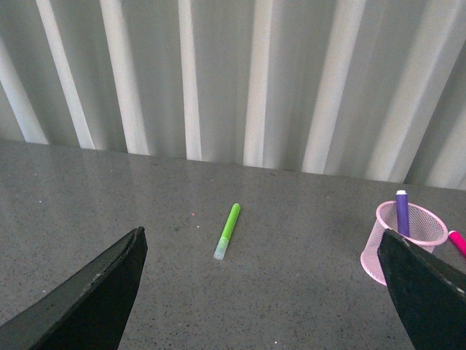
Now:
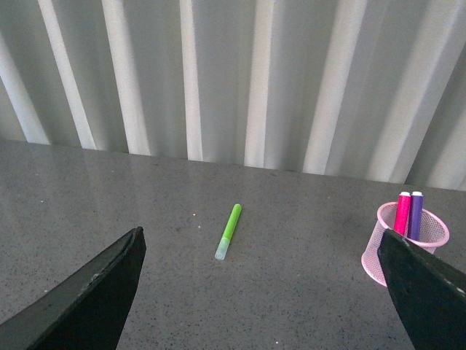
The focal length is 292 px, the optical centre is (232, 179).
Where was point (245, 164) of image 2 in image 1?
[244, 163]
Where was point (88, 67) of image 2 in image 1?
[86, 67]
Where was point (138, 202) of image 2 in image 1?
[137, 202]
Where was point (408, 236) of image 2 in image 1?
[407, 235]
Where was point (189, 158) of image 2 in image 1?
[188, 158]
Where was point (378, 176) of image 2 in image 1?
[378, 175]
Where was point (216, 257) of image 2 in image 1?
[215, 256]
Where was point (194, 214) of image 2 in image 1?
[192, 214]
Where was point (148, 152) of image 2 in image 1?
[147, 152]
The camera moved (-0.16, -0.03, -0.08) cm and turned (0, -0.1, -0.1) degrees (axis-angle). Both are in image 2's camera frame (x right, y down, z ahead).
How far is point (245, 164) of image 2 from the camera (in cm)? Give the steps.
Match in image 1: (244, 163)
Lens distortion: small
With the camera's turn undone = (244, 163) rotated by (0, 0.1, 0.1) degrees = (245, 163)
Shift in y = 163 - 164 = -1 px, too small to triangulate
Depth by eye ≈ 72.7 cm
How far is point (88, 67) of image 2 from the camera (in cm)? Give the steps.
Match in image 1: (86, 67)
Lens distortion: small
With the camera's turn undone = (86, 67) rotated by (0, 0.1, 0.1) degrees = (87, 67)
Shift in x = 87 - 88 = -1 px, too small to triangulate
Depth by eye ≈ 64.9 cm
